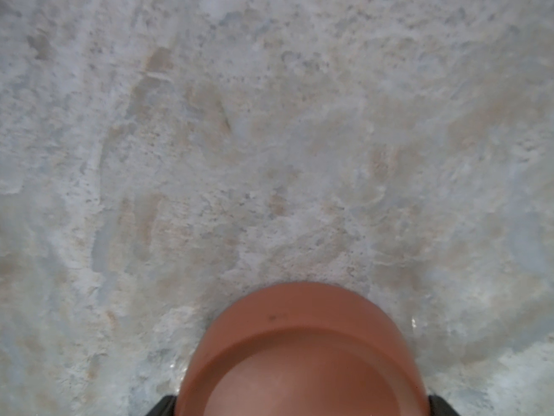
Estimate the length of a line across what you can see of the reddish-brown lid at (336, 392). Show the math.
Physical size ≈ 6.8 cm
Edges: (179, 392), (425, 392)
Size in pixels = 425 − 179 = 246 px
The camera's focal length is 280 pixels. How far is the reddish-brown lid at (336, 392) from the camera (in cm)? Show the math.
Distance = focal length × physical size ÷ size in pixels = 280 × 6.8 ÷ 246 = 7.7 cm
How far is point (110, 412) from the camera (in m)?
0.118
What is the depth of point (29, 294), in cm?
10.3
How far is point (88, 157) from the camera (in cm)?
8.9
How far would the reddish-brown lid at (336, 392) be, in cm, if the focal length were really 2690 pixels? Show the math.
Distance = focal length × physical size ÷ size in pixels = 2690 × 6.8 ÷ 246 = 74.4 cm
